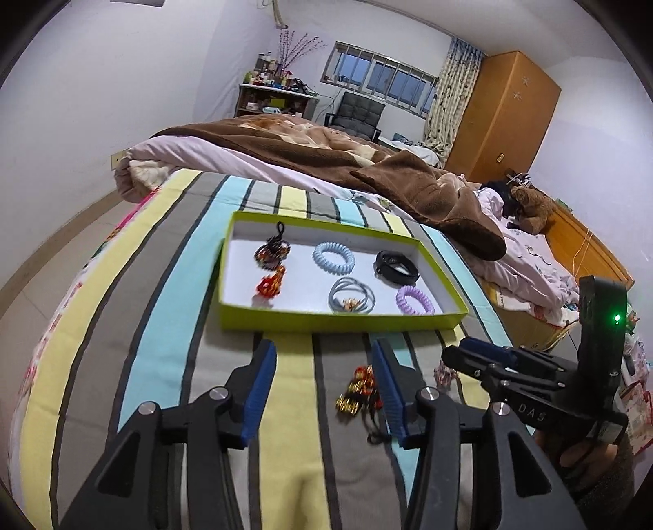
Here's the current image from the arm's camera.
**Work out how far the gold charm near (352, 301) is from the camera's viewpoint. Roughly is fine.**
The depth is 26 cm.

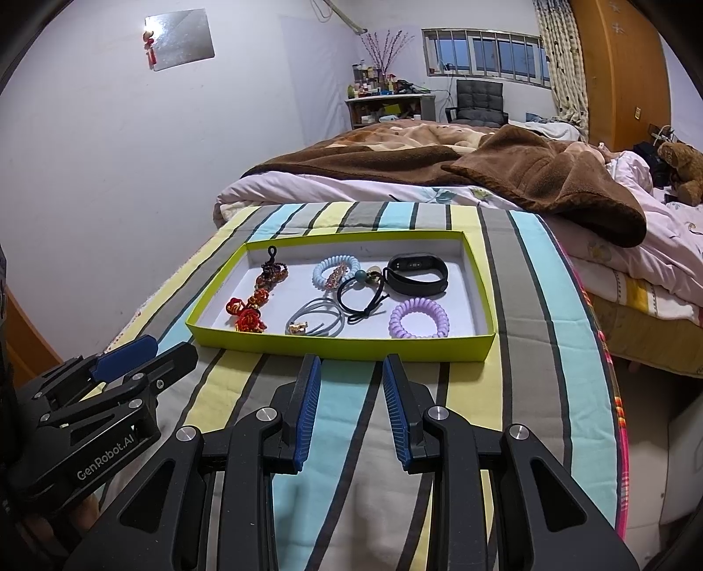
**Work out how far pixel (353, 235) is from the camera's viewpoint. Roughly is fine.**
The depth is 31 cm.

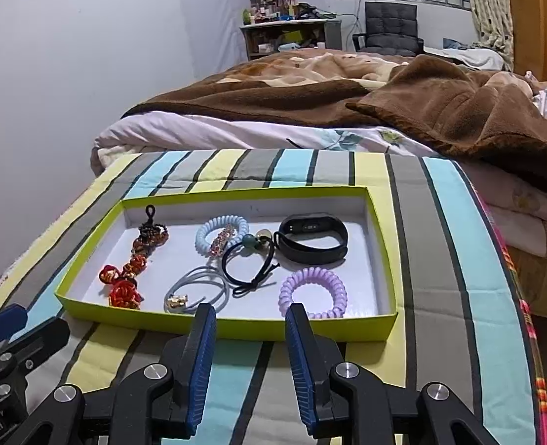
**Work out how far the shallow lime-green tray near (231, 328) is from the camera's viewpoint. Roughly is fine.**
The depth is 20 cm.

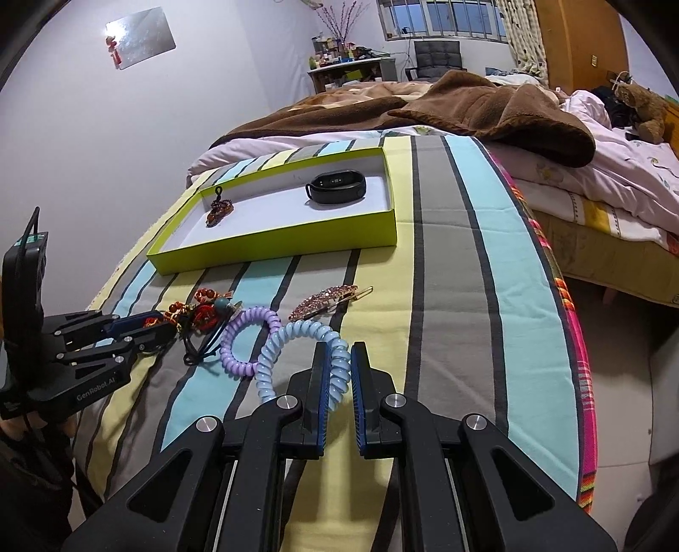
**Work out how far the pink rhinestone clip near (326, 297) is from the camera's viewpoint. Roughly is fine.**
The depth is 19 cm.

